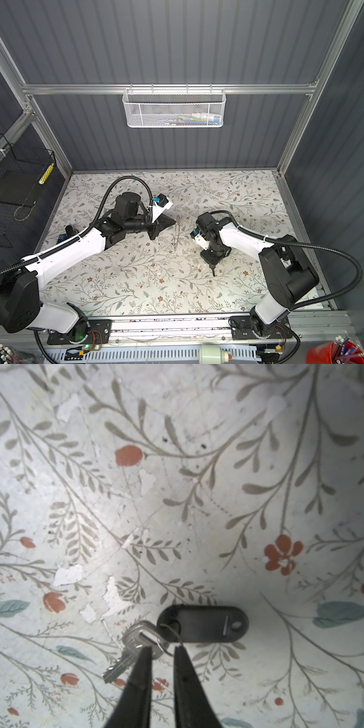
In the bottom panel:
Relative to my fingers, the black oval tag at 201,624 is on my right.
